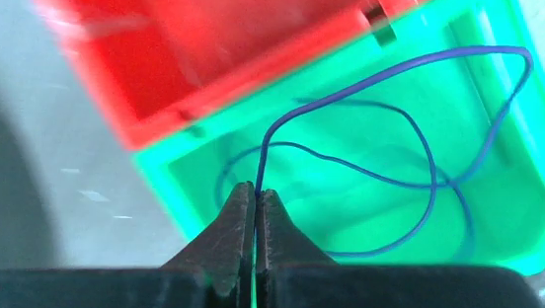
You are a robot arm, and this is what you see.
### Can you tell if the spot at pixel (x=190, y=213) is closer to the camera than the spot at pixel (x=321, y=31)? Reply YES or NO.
NO.

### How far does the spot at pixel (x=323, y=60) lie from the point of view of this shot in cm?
16.7 cm.

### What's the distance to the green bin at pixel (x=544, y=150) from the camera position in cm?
19.6 cm.

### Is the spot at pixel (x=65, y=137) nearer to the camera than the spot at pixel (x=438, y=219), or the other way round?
The spot at pixel (x=438, y=219).

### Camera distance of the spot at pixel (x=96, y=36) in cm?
19.1 cm.

